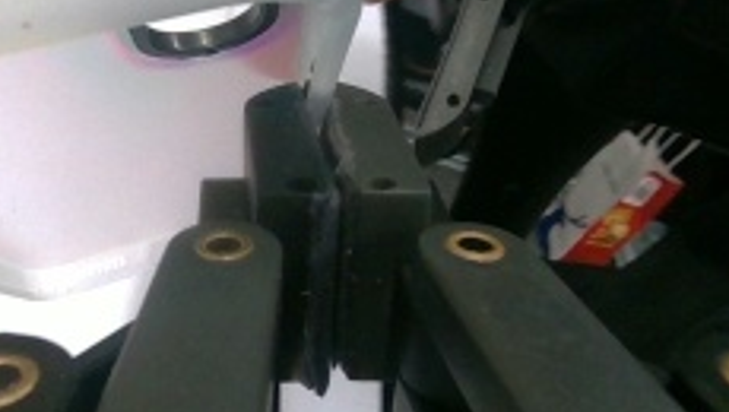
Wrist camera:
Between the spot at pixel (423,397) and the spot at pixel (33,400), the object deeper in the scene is the spot at pixel (423,397).
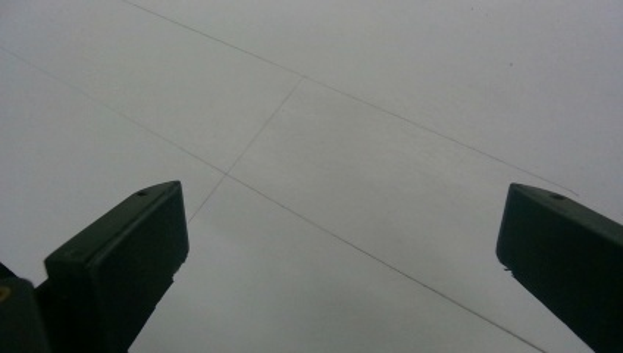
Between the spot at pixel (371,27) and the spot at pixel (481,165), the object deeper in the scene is the spot at pixel (371,27).
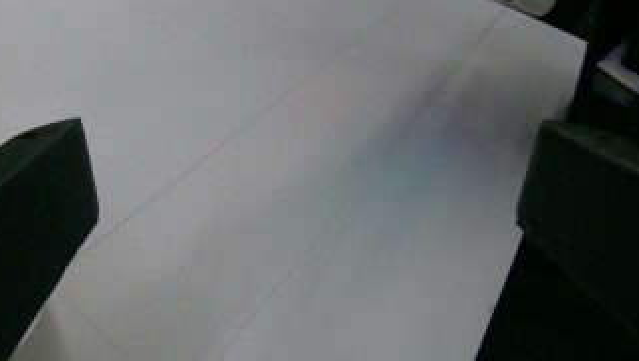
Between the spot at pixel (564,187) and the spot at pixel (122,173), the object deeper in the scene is the spot at pixel (122,173).
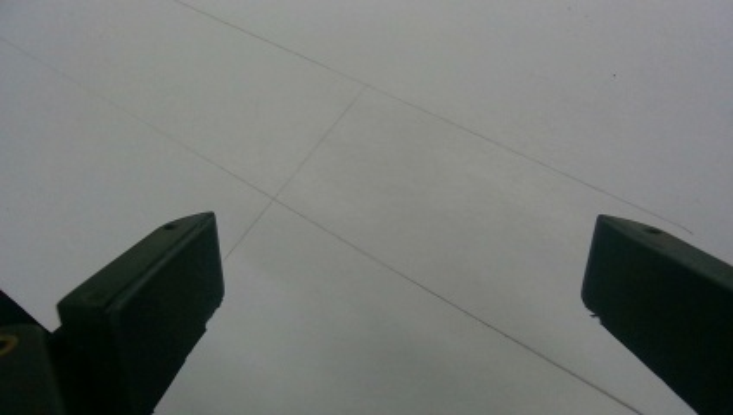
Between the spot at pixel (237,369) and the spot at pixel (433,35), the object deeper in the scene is the spot at pixel (433,35).
